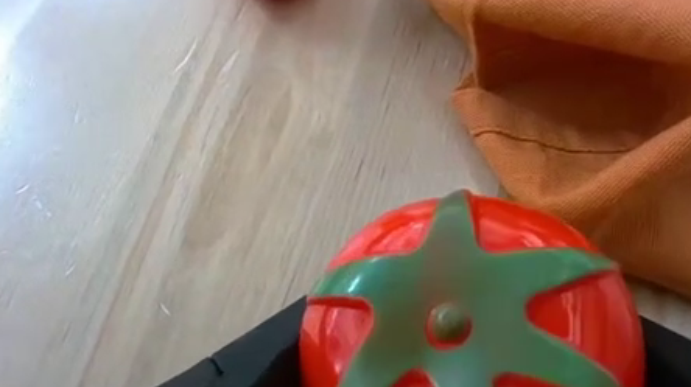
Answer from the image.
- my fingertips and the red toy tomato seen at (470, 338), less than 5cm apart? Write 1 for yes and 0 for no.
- 1
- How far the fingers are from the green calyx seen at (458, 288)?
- 3.7cm
